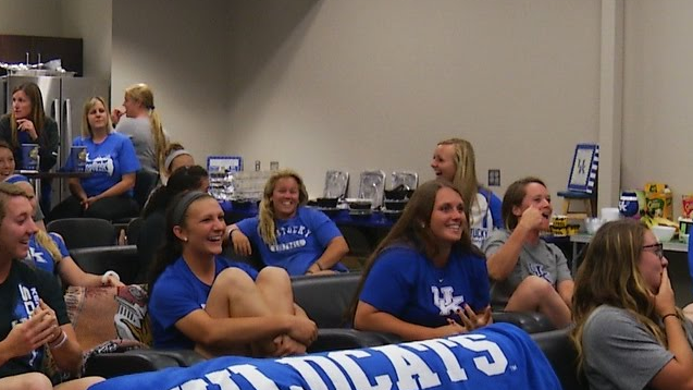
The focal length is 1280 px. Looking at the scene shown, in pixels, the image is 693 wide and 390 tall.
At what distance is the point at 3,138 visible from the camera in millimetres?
8970

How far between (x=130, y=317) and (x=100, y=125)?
14.0ft

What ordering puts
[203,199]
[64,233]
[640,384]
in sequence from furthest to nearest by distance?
[64,233] → [203,199] → [640,384]

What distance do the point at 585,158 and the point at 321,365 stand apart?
20.1ft

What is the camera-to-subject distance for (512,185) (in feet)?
18.9

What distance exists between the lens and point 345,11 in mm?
11141

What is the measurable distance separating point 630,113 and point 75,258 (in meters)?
4.51

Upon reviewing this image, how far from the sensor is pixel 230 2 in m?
12.5

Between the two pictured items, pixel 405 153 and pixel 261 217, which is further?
pixel 405 153

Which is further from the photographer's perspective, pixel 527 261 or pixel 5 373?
pixel 527 261

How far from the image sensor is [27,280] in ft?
13.7

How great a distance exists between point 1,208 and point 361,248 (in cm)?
704

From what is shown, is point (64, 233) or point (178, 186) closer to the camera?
point (178, 186)

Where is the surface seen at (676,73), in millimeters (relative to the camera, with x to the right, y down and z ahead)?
(2238, -822, 8739)

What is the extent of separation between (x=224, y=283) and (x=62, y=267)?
1.55 m

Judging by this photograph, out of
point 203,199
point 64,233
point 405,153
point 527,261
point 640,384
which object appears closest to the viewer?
point 640,384

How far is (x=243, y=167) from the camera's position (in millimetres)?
12202

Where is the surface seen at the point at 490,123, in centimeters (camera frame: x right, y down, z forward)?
(111, -55, 997)

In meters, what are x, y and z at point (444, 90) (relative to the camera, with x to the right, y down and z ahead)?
(0.79, -0.83, 10.32)

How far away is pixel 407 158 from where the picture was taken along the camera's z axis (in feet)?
35.0

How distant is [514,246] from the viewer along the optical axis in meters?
5.60

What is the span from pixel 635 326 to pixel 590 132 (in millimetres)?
5720

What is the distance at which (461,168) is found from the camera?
6.86m
